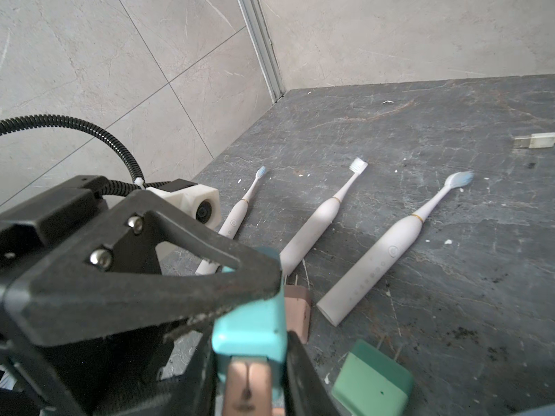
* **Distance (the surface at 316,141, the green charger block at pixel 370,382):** 35.9 cm
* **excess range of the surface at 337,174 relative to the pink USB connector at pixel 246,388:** 30.1 cm
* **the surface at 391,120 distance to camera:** 40.5 cm
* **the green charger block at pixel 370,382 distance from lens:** 17.2 cm
